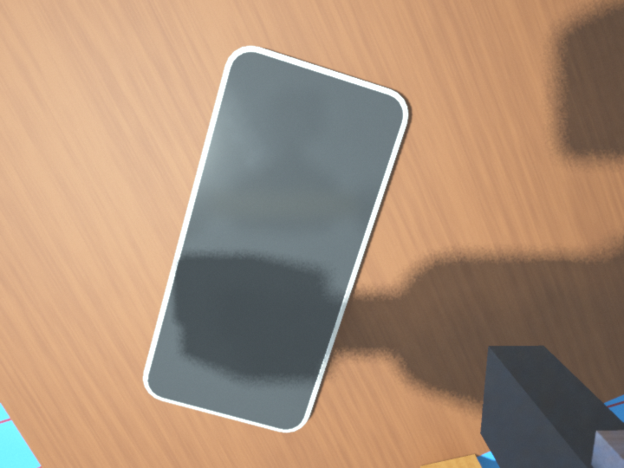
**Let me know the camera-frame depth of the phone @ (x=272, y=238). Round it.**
Roughly 8 in

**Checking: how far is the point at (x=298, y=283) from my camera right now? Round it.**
Roughly 8 in

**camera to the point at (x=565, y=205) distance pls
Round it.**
Roughly 9 in

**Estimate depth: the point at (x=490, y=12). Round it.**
Roughly 8 in

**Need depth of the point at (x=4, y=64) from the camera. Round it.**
Roughly 8 in

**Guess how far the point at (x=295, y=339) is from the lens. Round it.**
Roughly 9 in

